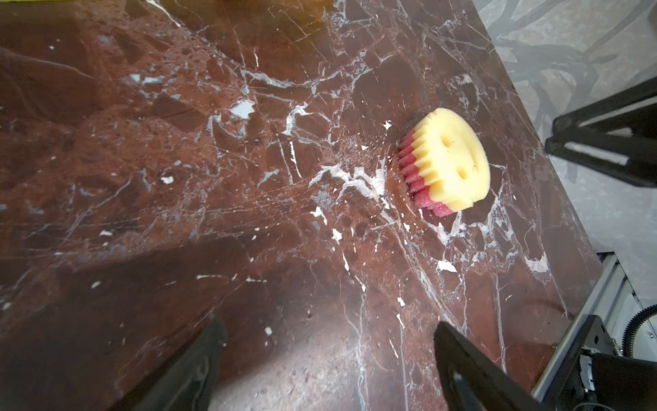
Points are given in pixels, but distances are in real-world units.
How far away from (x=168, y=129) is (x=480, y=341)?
331 millimetres

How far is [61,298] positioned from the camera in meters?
0.12

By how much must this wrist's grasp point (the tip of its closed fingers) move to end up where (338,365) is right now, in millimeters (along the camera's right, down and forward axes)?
(9, 59, 73)

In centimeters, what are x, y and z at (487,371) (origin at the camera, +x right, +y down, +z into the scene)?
(4.6, 4.5, 6.6)

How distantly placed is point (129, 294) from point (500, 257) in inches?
14.50

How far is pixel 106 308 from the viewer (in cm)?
12.2

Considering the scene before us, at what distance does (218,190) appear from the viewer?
0.16m

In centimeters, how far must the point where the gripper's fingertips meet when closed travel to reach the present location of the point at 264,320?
7.6

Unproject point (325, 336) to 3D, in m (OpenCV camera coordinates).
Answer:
(-0.001, 0.090, 0.169)

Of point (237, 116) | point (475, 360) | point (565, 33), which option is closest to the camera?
point (475, 360)

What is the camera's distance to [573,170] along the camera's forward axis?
0.48 metres

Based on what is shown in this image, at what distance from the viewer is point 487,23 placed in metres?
0.55

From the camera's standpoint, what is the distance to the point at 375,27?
12.15 inches

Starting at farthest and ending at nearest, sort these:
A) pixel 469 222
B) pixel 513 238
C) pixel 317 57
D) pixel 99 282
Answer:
pixel 513 238 > pixel 469 222 > pixel 317 57 > pixel 99 282

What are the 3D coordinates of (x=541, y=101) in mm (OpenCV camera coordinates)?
(470, -210, 503)

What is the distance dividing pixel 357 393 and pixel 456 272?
0.510ft

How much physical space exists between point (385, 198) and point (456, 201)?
0.07 m

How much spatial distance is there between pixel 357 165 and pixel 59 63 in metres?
0.22

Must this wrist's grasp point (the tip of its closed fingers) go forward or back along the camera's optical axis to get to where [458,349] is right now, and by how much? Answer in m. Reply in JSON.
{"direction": "back", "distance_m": 0.018}

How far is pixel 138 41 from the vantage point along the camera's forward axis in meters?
0.17

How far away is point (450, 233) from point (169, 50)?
307mm

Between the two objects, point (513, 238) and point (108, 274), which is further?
point (513, 238)

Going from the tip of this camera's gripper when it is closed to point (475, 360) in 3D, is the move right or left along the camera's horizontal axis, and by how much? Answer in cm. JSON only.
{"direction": "right", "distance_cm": 4.6}

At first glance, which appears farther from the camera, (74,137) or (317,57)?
(317,57)

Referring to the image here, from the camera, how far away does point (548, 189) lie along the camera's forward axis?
41.0cm

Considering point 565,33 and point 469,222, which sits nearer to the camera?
point 469,222

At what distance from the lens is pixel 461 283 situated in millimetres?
248
